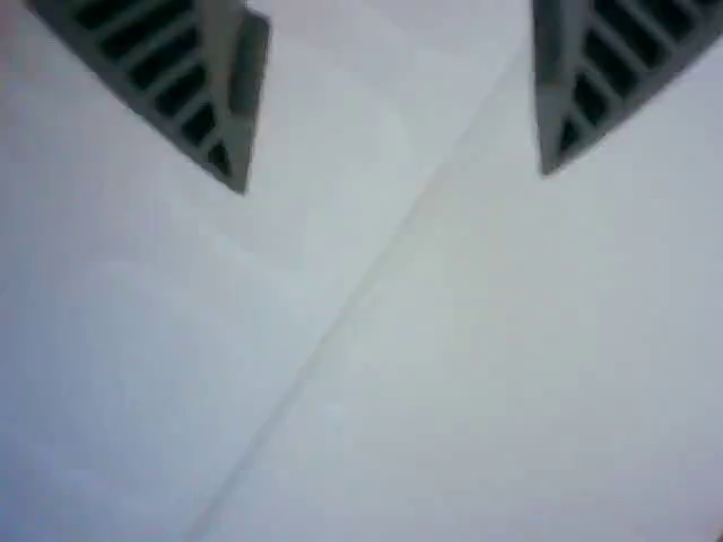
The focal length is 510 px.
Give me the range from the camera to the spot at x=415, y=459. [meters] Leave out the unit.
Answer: 0.274
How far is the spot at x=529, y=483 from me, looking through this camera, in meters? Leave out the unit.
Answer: 0.277
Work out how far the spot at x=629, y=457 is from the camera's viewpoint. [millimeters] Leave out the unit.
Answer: 278
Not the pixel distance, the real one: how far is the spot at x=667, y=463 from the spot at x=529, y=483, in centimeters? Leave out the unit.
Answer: 7.7
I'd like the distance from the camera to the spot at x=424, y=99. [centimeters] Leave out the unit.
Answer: 26.7
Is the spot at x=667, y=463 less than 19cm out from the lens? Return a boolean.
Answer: False
